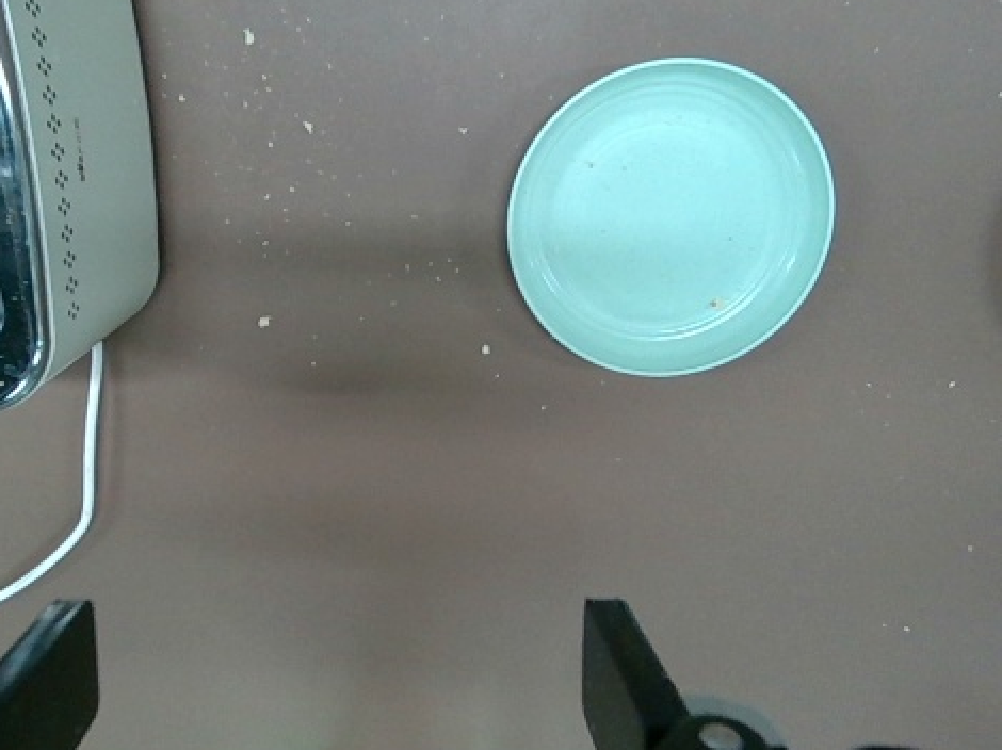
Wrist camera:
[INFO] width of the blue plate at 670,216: 19.7 centimetres
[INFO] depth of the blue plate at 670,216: 52.3 centimetres
